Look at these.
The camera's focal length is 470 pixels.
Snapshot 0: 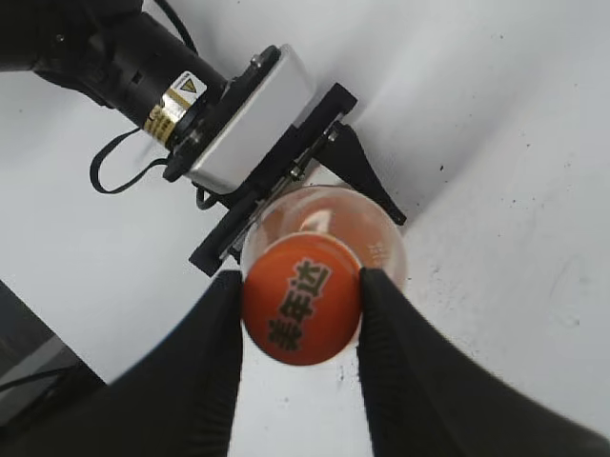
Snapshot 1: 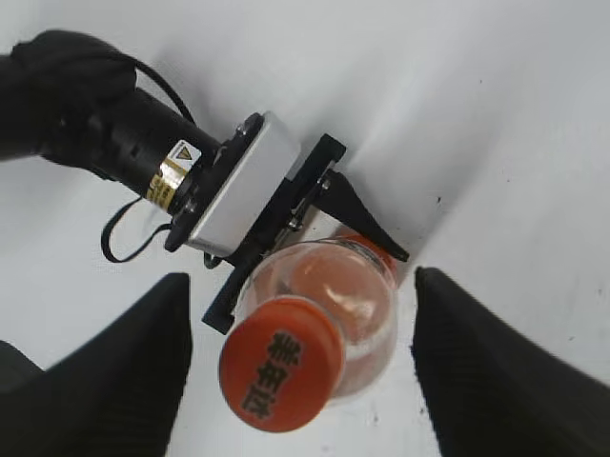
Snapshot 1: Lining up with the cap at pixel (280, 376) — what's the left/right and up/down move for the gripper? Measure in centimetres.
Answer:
Left: 0.5 centimetres, then down: 0.7 centimetres
